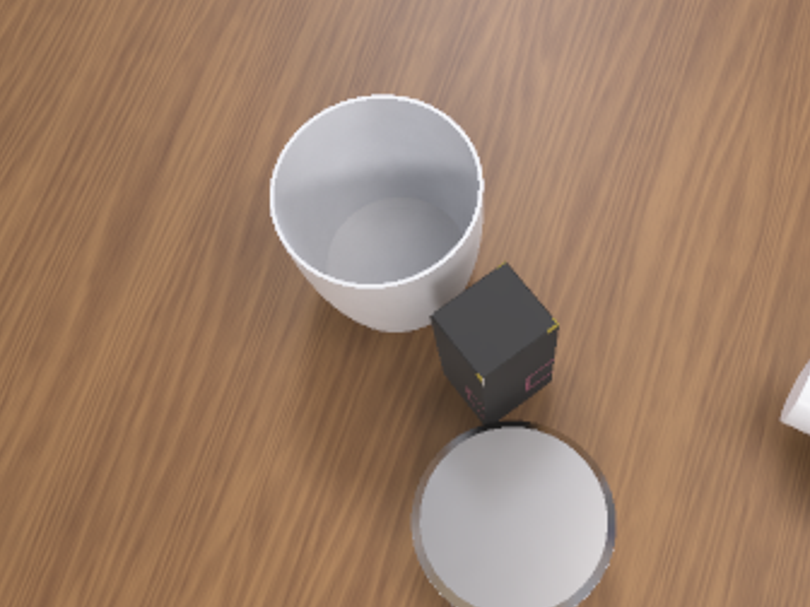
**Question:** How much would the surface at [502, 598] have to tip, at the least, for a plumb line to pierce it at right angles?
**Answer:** Roughly 0 deg

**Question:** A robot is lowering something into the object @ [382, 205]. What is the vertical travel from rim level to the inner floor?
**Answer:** Roughly 0.074 metres

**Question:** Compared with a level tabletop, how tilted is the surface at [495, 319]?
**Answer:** Roughly 0 deg

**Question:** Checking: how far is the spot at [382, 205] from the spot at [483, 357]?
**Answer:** Roughly 0.138 metres

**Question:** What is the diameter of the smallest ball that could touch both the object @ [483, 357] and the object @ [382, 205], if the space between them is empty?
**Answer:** Roughly 0.014 metres

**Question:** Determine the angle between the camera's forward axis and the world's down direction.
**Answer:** Roughly 22 deg

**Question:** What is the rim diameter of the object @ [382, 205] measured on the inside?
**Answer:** Roughly 0.085 metres

